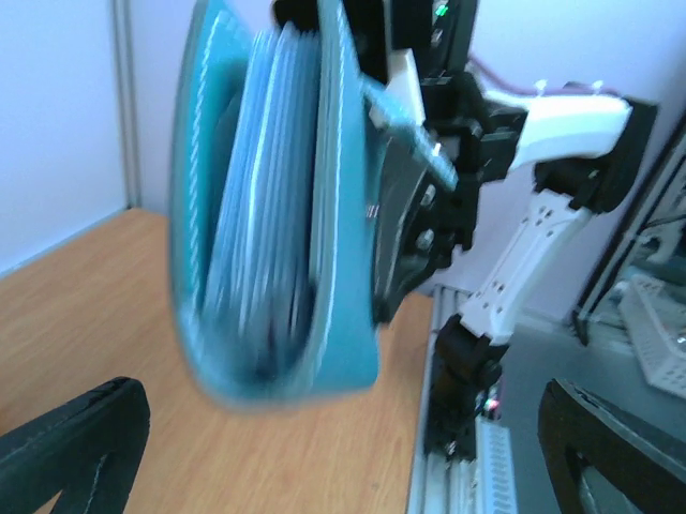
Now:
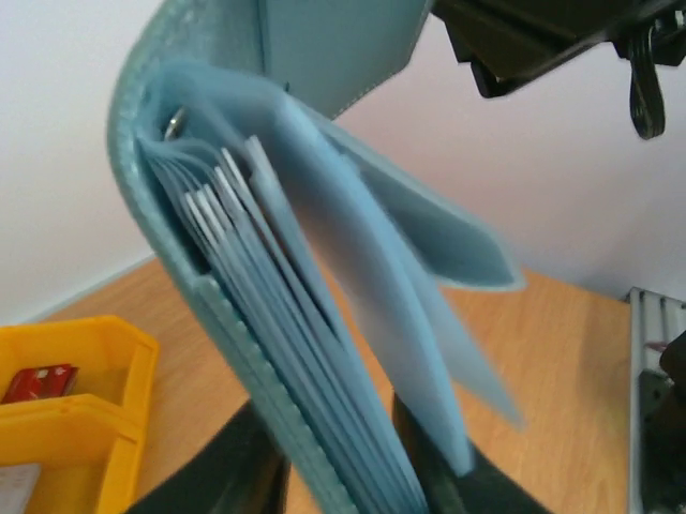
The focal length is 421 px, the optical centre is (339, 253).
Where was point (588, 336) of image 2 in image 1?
[400, 328]
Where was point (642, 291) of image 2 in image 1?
[443, 287]
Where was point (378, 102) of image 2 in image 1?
hidden
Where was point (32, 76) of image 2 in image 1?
out of view
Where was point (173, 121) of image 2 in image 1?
moved
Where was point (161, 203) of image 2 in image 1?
moved
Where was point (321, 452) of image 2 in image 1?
moved
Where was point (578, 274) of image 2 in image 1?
hidden
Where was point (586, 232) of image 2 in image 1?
hidden
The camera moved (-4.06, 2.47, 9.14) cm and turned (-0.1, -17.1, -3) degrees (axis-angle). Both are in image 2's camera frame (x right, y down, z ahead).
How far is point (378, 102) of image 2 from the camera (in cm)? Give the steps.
Match in image 1: hidden, so can't triangulate
Estimated depth ≈ 78.9 cm
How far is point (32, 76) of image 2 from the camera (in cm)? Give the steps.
Match in image 1: out of view, so can't triangulate
Estimated depth ≈ 49.2 cm
